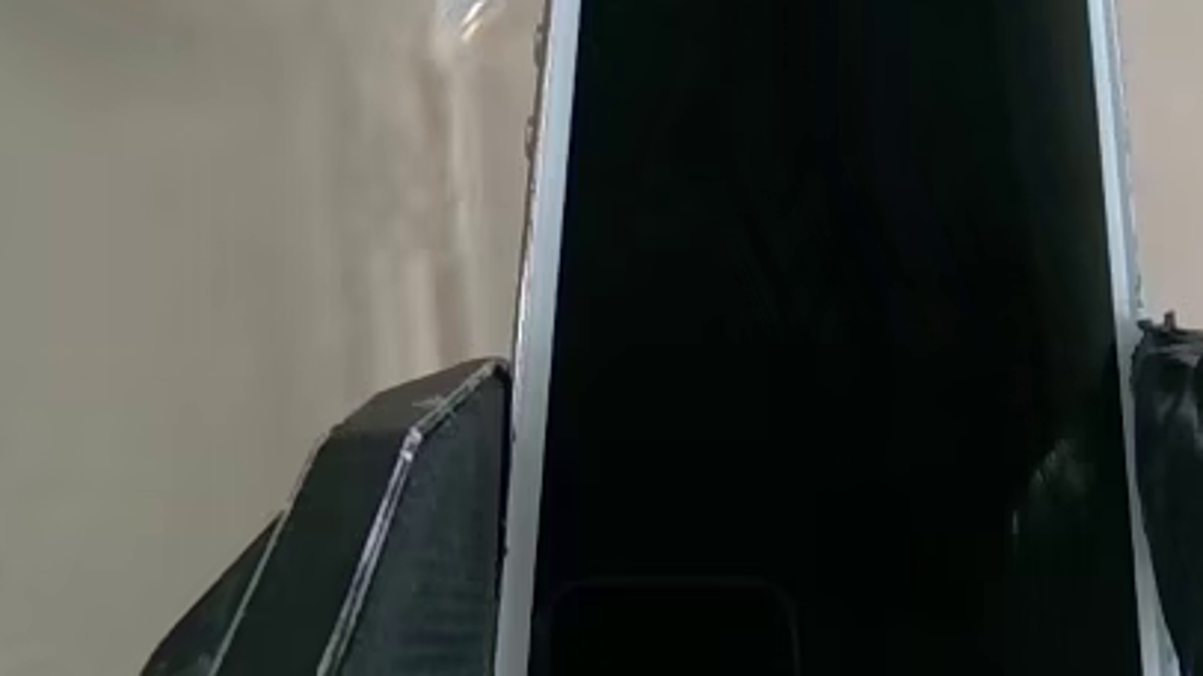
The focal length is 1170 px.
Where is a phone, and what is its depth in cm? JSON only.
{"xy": [825, 389], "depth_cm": 9.9}
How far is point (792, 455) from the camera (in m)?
0.097
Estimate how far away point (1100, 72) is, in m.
0.114
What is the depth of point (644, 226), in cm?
10.5
